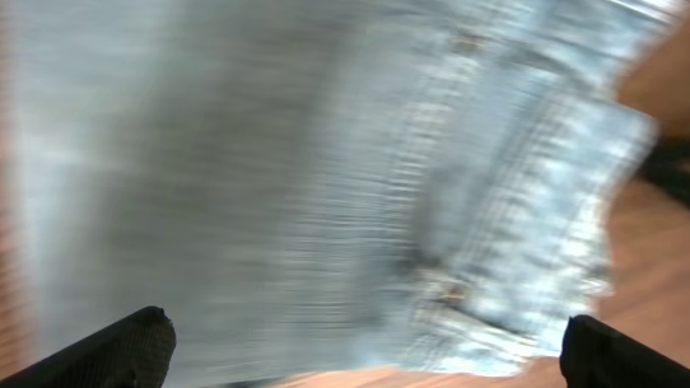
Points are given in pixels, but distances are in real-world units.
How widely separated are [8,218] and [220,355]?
0.122m

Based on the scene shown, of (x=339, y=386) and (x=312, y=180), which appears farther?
(x=339, y=386)

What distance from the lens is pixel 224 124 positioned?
19.7cm

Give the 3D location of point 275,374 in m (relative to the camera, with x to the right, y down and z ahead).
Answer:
(-0.039, 0.104, 0.241)

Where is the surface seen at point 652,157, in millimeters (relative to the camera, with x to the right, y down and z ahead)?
(178, -21, 227)

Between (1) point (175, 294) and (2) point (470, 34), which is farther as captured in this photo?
(1) point (175, 294)

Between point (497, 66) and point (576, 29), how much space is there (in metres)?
0.045

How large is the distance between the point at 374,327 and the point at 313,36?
0.161 m

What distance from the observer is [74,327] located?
220 mm

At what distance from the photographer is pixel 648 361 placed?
6.8 cm

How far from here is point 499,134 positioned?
213 mm

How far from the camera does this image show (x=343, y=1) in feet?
0.612

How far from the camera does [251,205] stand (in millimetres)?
210

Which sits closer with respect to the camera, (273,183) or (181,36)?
(181,36)

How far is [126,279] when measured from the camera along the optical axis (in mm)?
215

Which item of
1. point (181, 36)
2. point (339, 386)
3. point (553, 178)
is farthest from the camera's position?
point (339, 386)

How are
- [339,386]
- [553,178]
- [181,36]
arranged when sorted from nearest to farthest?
[181,36], [553,178], [339,386]

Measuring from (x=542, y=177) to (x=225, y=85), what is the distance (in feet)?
0.533

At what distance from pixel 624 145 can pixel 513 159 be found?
0.180 ft

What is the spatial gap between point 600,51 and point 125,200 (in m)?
0.250

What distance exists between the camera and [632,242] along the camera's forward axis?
242 mm

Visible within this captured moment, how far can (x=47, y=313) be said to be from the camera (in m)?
0.216

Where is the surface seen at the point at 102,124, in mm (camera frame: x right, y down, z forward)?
(-109, -32, 192)
